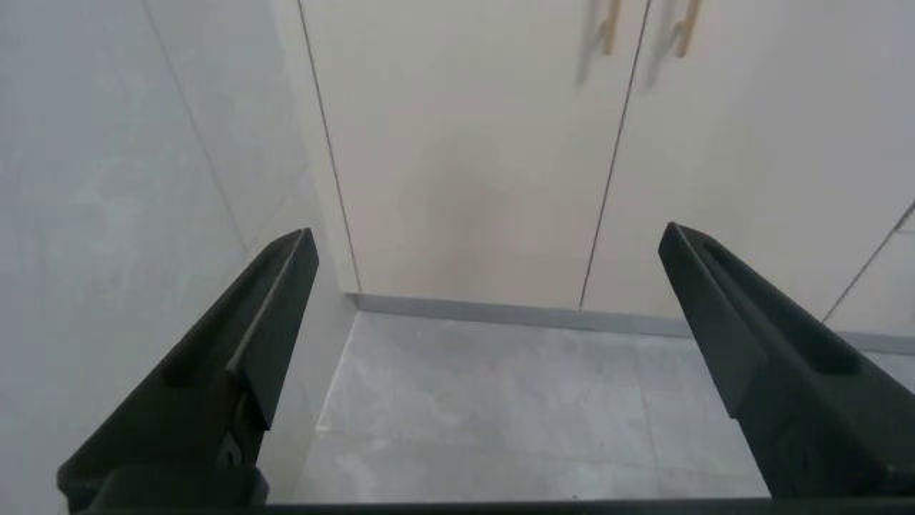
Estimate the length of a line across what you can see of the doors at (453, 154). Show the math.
Physical size ≈ 38.8 cm
Edges: (332, 154), (611, 154)
Apparent size = 611 - 332 = 279 px
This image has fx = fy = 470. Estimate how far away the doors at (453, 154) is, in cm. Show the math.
Distance from the camera = focal length · physical size / apparent size = 470 · 38.8 / 279 = 65.4 cm
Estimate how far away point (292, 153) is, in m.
0.616
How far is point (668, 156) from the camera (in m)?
0.627
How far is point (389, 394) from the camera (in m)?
0.823
